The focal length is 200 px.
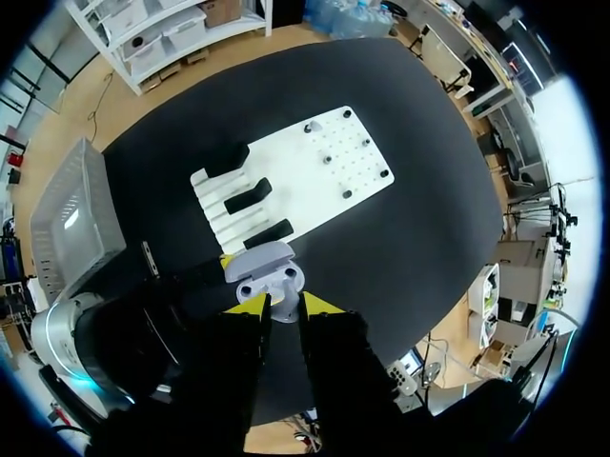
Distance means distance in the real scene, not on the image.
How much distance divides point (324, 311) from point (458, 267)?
0.428m

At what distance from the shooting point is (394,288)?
0.999 ft

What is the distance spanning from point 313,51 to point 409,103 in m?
0.237

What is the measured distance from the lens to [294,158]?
29.2cm

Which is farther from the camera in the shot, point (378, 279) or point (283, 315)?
point (378, 279)

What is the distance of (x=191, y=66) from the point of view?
103.5cm

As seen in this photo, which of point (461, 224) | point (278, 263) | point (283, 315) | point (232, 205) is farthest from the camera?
point (461, 224)

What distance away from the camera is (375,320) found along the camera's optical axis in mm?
299

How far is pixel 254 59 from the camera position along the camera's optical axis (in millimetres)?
306

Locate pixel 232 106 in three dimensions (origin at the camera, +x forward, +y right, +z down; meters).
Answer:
(0.293, -0.104, -0.199)

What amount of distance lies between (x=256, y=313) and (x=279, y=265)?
51 millimetres

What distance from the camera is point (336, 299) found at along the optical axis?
0.294 metres

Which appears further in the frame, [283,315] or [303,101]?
[303,101]

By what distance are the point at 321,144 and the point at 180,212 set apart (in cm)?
24.4

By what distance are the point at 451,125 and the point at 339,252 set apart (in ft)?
1.453

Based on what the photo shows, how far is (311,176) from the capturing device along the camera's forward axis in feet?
0.960

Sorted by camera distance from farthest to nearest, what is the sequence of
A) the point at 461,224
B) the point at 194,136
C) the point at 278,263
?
the point at 461,224 > the point at 194,136 > the point at 278,263

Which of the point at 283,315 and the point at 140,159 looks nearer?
the point at 283,315

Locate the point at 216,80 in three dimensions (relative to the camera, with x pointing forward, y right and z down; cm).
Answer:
(29.4, -14.5, -27.1)

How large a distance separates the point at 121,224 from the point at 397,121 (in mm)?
554

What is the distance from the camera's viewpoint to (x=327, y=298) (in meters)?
0.293

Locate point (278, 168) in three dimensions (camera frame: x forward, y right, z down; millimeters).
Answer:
(288, -21, -80)

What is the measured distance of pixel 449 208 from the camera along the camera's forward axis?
1.070 ft
